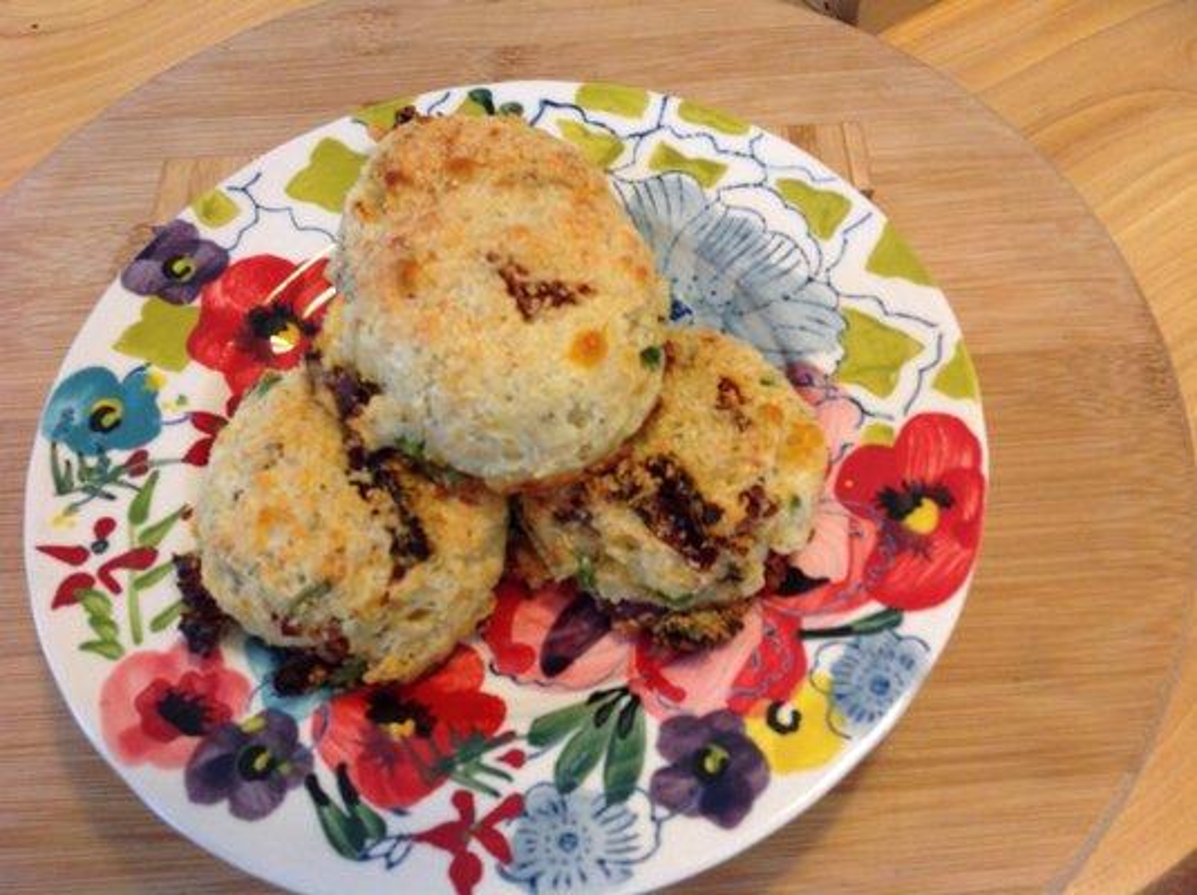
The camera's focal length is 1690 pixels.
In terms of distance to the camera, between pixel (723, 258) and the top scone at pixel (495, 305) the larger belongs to pixel (723, 258).
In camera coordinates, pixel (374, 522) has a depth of 0.356 meters.
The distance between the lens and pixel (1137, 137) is 0.501 meters.
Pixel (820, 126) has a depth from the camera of 0.489 meters.
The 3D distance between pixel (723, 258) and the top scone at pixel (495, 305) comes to 0.096 meters.
